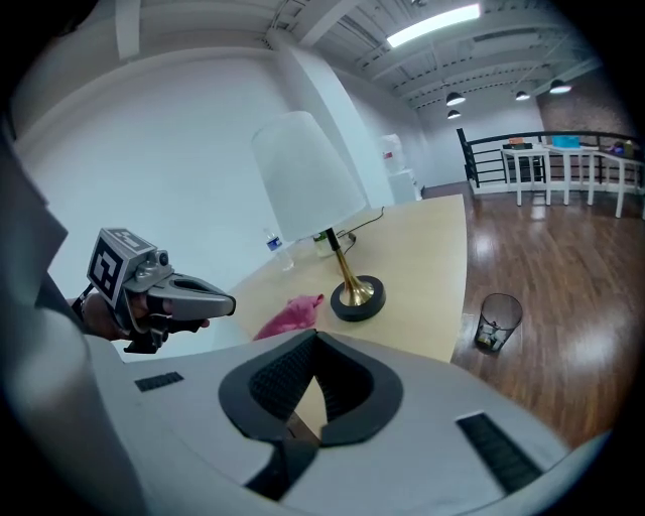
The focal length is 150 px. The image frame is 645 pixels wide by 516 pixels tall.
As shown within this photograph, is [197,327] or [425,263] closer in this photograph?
[197,327]

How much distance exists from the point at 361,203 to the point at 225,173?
1.009 metres

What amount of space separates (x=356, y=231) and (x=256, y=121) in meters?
1.152

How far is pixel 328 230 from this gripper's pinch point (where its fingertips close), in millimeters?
197

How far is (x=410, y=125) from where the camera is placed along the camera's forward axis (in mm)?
3257

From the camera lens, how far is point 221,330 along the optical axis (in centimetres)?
77.6

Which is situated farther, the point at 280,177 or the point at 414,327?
the point at 414,327

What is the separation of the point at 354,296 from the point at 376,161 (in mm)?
1723

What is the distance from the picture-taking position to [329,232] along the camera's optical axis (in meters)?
0.277

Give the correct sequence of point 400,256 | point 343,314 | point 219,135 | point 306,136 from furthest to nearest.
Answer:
point 219,135
point 400,256
point 343,314
point 306,136

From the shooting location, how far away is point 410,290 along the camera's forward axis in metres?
0.296

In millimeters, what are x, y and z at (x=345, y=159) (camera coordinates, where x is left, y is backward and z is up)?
(-240, -1246, 879)

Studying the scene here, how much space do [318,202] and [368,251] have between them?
38.5 centimetres

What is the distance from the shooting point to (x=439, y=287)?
262mm

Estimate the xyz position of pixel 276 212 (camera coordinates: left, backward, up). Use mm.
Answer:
(65, -224, 67)

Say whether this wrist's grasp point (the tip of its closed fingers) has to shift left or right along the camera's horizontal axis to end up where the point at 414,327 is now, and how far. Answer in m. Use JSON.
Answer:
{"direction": "right", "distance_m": 0.174}

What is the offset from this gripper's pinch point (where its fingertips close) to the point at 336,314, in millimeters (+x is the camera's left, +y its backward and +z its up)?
(-46, -224, -83)

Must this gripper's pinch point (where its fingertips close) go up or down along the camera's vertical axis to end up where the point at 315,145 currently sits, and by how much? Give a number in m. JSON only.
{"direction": "up", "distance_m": 0.204}

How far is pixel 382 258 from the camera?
45.1 cm

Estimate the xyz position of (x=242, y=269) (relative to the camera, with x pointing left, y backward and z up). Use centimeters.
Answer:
(49.2, -91.1, -9.1)

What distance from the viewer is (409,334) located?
219 millimetres

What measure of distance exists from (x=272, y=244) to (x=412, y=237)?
562 mm

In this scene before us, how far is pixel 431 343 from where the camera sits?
18.5 cm

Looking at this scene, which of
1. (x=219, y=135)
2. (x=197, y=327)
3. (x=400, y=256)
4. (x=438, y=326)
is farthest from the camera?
(x=219, y=135)

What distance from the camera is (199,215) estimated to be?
29.14 inches

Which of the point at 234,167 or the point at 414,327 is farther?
the point at 234,167

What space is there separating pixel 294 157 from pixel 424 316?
333 mm
